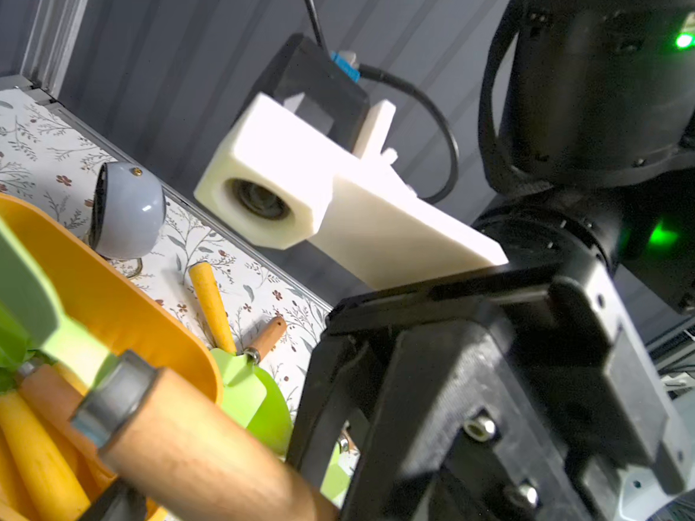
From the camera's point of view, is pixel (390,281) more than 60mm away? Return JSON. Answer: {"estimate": true}
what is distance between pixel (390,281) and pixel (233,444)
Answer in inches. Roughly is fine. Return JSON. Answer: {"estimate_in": 3}
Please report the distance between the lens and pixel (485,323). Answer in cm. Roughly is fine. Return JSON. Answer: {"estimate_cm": 11}
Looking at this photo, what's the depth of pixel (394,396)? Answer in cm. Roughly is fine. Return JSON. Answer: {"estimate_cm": 11}
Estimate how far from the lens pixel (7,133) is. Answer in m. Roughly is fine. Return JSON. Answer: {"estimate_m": 0.39}
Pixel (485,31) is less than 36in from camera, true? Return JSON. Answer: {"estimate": true}
